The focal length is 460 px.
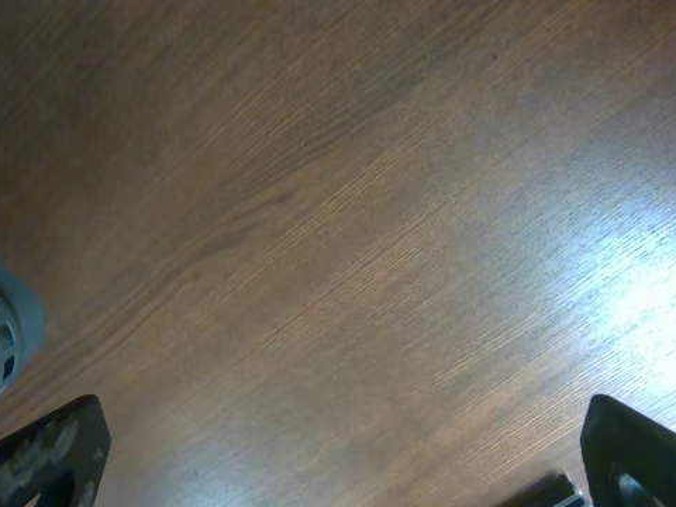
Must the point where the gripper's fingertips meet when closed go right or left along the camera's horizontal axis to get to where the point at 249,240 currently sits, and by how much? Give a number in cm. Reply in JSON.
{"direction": "left", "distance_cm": 6.8}

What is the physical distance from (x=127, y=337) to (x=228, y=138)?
183mm

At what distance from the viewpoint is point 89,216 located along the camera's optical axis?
0.353 metres

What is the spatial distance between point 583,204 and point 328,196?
182 mm

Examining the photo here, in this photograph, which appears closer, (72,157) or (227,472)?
(72,157)

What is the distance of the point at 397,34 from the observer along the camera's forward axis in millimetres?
303

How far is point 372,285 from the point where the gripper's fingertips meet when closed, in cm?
25.3

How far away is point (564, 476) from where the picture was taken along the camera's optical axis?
14.67 inches

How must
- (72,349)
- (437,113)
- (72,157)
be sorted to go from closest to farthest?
(437,113) < (72,157) < (72,349)

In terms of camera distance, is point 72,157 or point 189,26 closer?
point 189,26

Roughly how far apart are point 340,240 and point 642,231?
0.714ft

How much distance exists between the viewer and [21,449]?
7.3 cm

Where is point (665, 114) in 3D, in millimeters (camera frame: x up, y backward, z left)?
(94, -299, -221)

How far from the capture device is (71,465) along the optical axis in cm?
7.7

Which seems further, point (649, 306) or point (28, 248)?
point (28, 248)

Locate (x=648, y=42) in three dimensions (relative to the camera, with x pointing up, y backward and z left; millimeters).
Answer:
(138, -290, -203)

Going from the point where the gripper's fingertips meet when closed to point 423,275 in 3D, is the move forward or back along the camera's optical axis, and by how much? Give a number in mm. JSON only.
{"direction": "forward", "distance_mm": 246}

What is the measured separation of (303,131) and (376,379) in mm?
199

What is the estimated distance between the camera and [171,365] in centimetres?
37.7

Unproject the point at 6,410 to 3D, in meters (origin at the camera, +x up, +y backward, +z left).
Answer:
(-0.137, -0.402, 0.288)

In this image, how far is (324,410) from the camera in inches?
14.77

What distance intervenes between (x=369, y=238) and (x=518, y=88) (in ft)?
0.476

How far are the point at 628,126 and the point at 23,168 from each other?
17.28 inches

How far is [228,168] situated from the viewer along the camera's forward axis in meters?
0.335

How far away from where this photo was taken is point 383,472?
1.261 feet

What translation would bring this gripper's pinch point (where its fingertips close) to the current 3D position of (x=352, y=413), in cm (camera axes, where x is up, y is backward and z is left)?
(-9.6, -27.8, -1.0)

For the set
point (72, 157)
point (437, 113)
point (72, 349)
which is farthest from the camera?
point (72, 349)
